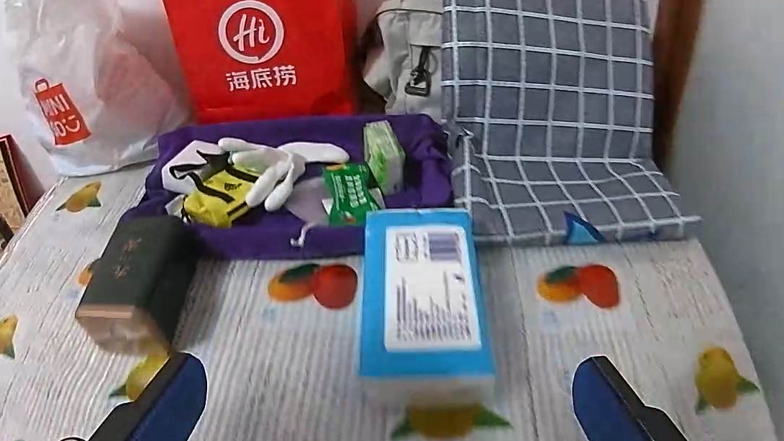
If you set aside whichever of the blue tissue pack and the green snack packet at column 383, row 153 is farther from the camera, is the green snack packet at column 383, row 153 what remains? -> No
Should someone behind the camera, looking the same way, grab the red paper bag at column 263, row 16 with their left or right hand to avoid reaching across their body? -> Left
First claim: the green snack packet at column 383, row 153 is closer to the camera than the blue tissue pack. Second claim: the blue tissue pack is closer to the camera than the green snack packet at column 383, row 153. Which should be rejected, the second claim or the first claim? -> The first claim
